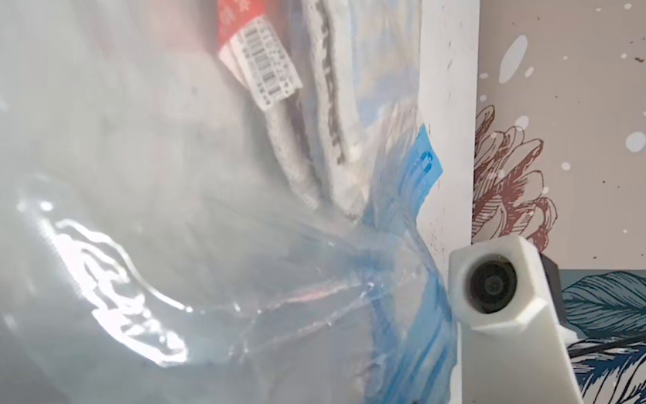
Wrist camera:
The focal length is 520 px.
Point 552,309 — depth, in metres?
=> 0.186 m from the camera.
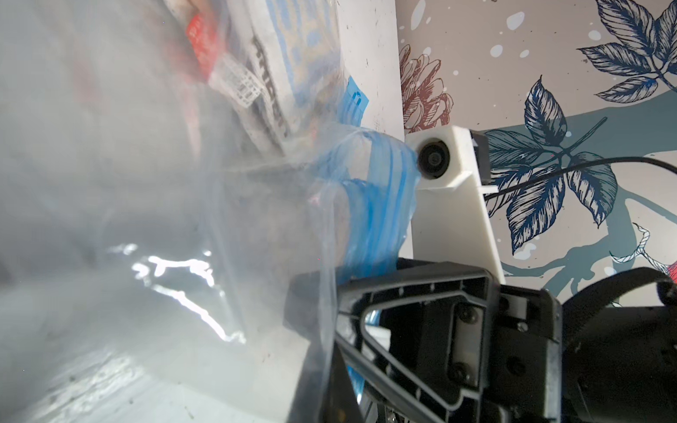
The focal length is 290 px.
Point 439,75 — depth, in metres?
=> 0.672 m from the camera.
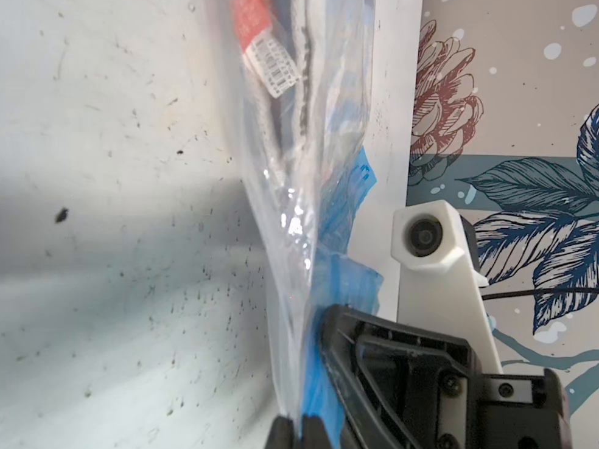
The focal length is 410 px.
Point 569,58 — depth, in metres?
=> 0.608 m from the camera.
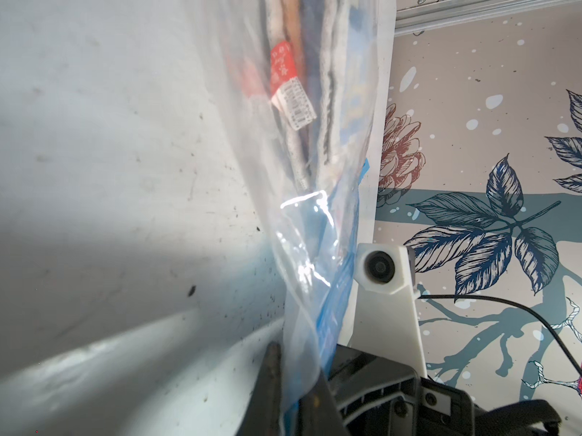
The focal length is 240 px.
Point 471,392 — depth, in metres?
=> 0.592 m from the camera.
